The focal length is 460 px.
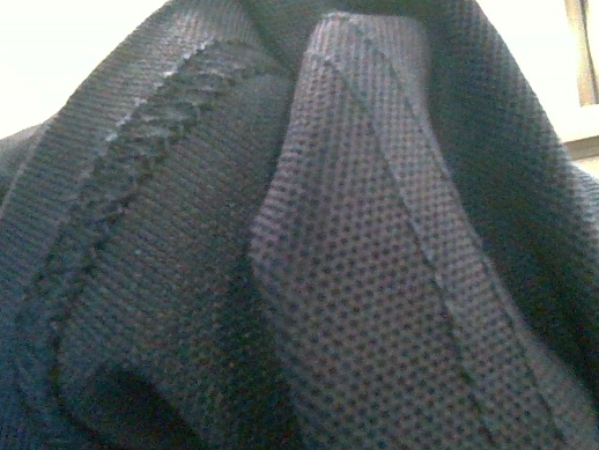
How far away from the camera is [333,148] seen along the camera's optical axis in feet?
0.179

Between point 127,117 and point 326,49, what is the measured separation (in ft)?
0.085

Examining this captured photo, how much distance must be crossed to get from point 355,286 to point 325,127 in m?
0.019

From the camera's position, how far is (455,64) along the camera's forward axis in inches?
2.44

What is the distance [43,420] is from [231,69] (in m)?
0.051

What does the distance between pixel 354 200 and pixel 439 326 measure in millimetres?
18

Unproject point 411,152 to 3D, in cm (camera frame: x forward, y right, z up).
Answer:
(5.6, 1.4, 0.9)

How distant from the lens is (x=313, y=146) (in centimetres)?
5.5

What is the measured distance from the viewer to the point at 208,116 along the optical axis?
0.192ft

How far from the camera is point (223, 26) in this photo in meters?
0.062

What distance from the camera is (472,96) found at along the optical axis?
2.42 inches

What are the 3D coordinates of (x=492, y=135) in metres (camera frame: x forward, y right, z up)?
(0.061, 0.026, 0.012)

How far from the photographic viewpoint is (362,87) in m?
0.056

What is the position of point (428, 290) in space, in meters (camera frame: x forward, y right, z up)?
(0.054, 0.015, -0.008)

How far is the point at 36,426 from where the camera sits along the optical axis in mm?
60

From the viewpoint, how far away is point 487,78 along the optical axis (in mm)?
60

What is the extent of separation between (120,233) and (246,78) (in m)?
0.025

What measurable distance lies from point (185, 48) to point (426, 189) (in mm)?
35
